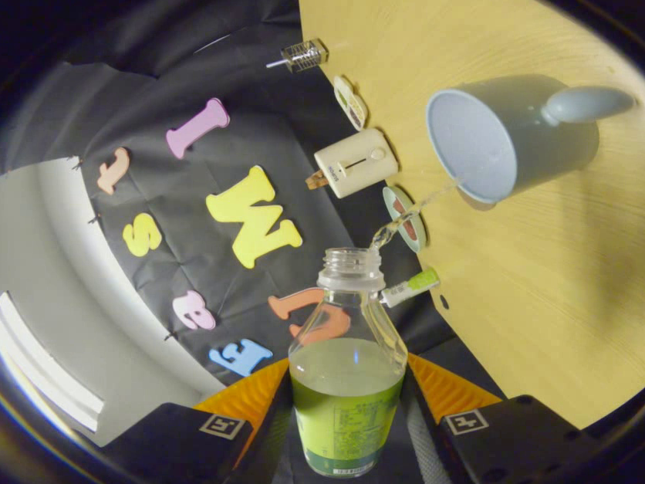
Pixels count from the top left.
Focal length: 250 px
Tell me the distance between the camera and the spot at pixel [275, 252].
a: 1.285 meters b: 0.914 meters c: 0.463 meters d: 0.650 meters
b
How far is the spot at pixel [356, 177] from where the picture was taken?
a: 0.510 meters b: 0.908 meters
a
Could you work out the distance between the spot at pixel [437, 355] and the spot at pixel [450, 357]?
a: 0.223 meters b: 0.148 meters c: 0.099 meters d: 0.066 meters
d
